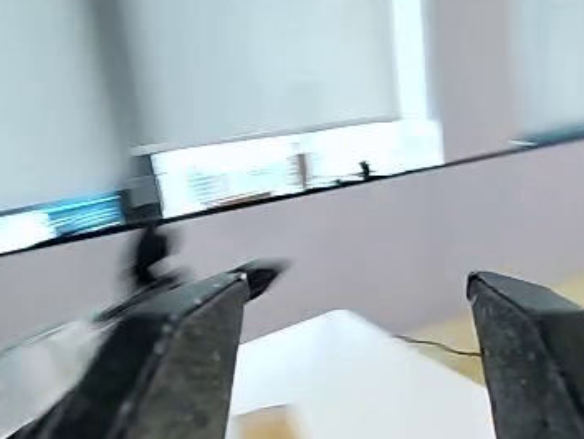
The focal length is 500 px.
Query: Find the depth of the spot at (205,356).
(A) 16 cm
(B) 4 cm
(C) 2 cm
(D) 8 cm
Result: D
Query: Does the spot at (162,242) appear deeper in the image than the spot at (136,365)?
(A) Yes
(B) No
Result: A
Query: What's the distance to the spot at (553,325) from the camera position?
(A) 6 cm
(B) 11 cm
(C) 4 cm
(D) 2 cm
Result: A
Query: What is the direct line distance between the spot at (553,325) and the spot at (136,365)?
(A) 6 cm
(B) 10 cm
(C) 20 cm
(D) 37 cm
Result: A
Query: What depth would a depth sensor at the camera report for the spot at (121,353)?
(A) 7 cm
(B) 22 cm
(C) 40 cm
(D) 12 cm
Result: A
